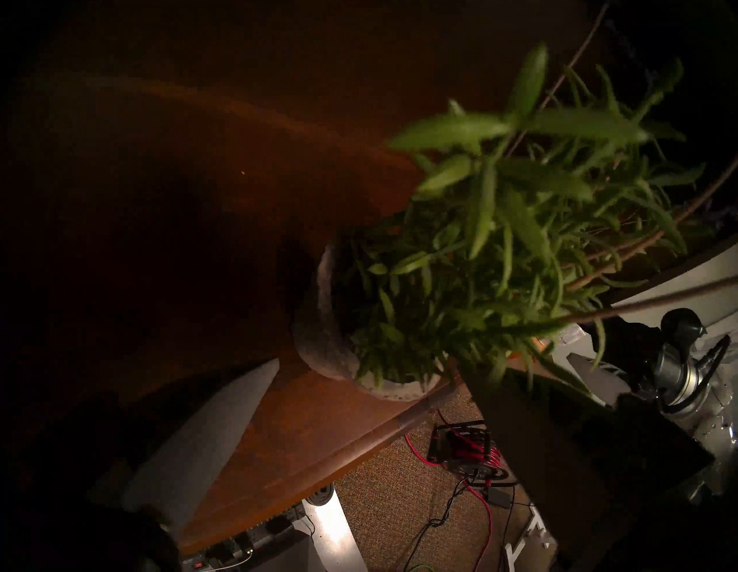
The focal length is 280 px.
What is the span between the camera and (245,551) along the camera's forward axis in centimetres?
52.0

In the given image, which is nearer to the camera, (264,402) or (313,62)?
(264,402)

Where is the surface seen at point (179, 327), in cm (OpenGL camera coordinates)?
(-9.6, -2.1, -13.4)

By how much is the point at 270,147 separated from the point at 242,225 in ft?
0.29

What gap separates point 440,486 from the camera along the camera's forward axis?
1178 millimetres

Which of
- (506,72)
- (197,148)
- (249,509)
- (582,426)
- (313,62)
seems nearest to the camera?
(582,426)

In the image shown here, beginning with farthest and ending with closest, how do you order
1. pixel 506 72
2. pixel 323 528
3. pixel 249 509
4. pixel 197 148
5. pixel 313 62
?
pixel 323 528 > pixel 506 72 > pixel 313 62 > pixel 197 148 > pixel 249 509

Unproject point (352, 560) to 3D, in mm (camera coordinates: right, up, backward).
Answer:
(-50, -843, -722)

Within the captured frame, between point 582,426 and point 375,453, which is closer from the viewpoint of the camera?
point 582,426

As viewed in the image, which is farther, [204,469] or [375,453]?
[375,453]

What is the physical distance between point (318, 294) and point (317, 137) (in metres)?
0.22

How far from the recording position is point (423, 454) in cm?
119.1

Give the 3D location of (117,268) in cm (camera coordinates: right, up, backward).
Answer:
(-12.5, 0.9, -12.2)

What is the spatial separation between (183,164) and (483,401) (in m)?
0.21

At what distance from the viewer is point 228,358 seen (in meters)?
0.14

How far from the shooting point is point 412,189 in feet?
1.22

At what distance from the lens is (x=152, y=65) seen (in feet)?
0.52

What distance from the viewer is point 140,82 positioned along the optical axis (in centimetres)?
16.0

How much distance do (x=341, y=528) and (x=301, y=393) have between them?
35.25 inches

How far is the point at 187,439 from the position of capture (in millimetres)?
64

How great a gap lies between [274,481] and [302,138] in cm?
27.4

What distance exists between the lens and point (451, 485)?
1.22 meters

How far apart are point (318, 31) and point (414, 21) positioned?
0.08 m
